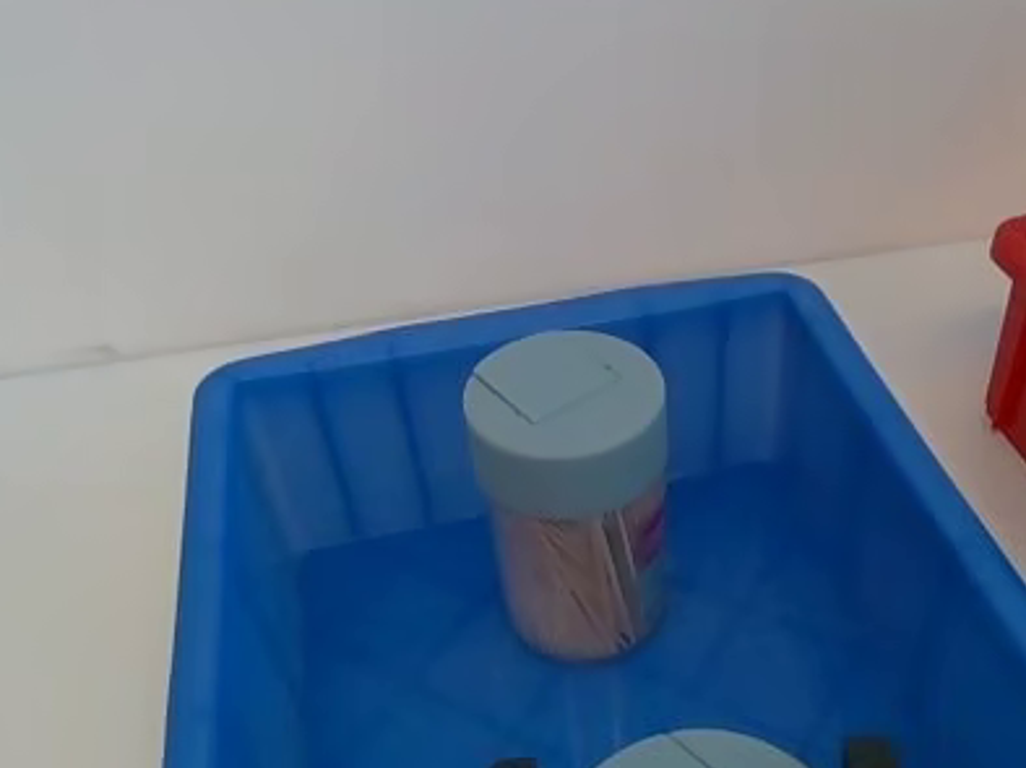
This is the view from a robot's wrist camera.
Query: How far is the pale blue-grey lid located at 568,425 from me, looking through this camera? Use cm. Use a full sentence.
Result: From the viewpoint of this photo, the pale blue-grey lid located at 568,425 is 23.0 centimeters away.
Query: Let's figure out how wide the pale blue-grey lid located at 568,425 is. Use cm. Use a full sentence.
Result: The estimated width of the pale blue-grey lid located at 568,425 is 4.4 centimeters.
